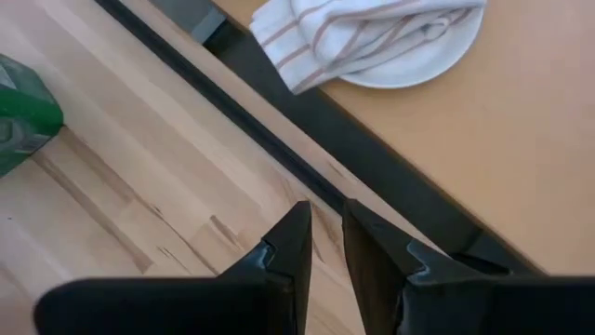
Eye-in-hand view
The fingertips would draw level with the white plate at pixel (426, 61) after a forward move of 27.6 centimeters.
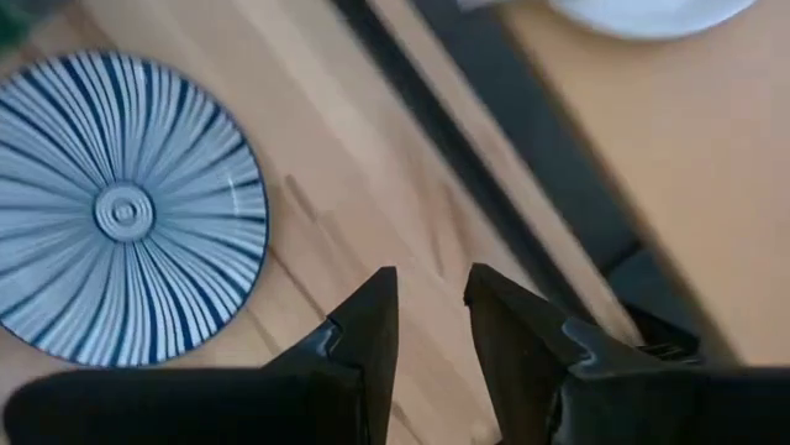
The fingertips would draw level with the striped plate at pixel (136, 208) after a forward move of 17.8 centimeters.
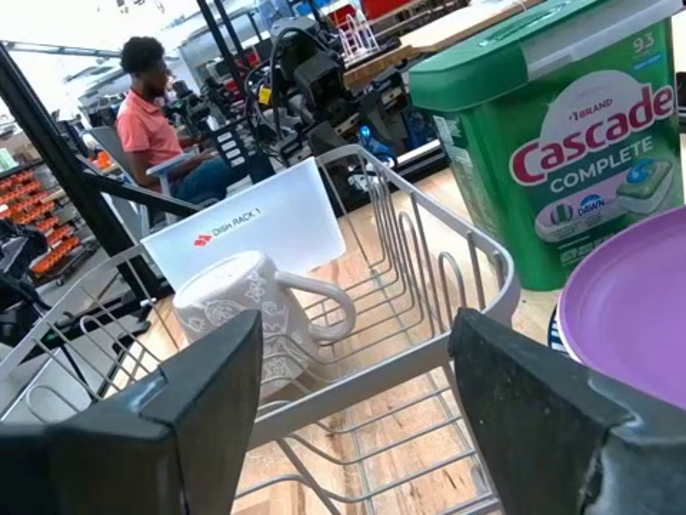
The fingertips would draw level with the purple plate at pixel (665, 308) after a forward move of 17.1 centimeters.
